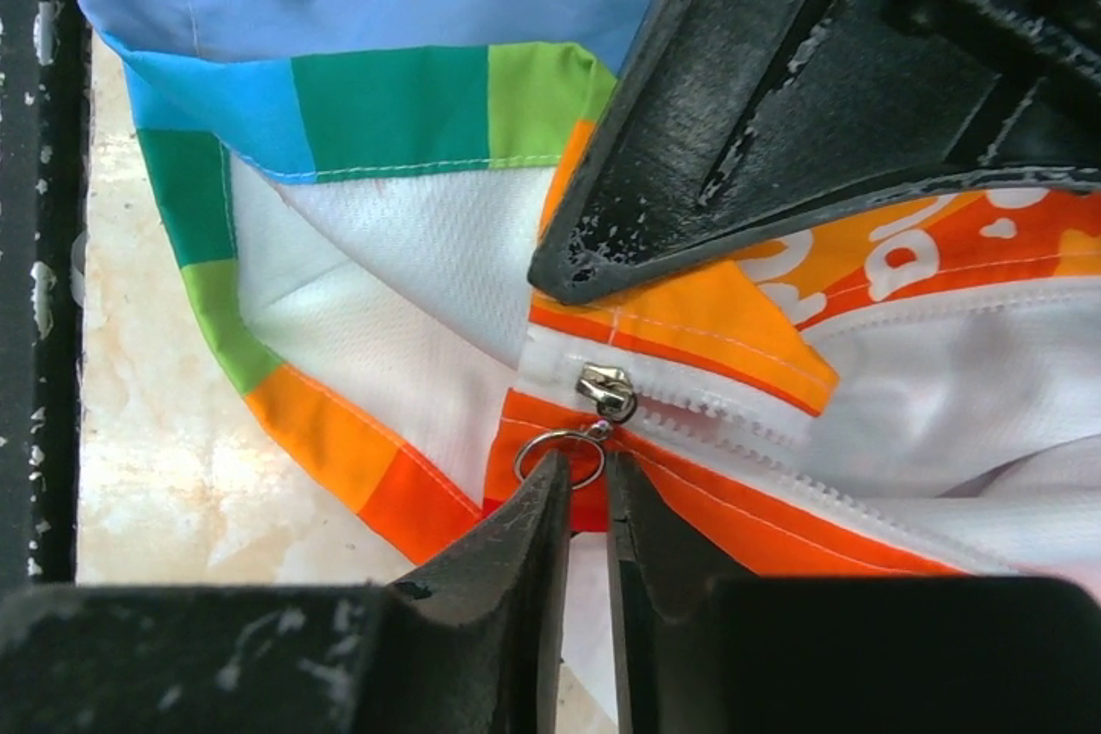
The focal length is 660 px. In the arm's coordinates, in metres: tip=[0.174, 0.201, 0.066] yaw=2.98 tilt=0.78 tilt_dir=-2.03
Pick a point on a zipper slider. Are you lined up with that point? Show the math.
Zipper slider: at (607, 392)
Going straight down, the gripper lands at: (588, 461)
Gap right in the image ≈ 0.002 m
Gap up in the image ≈ 0.017 m
Image right, in the arm's axes = (cos(yaw), sin(yaw)) = (cos(2.98), sin(2.98)) = (-0.987, 0.161)
Image up, in the arm's axes = (-sin(yaw), cos(yaw)) = (-0.161, -0.987)
Move = gap right × image right + gap up × image up = 0.002 × (-0.987, 0.161) + 0.017 × (-0.161, -0.987) = (-0.005, -0.016) m
Target = tip + move = (0.174, 0.201) + (-0.005, -0.016) = (0.169, 0.185) m
Distance to move = √((-0.005)² + (-0.016)²) = 0.017 m
Lined up (within 0.02 m)? 0.017 < 0.02, so yes
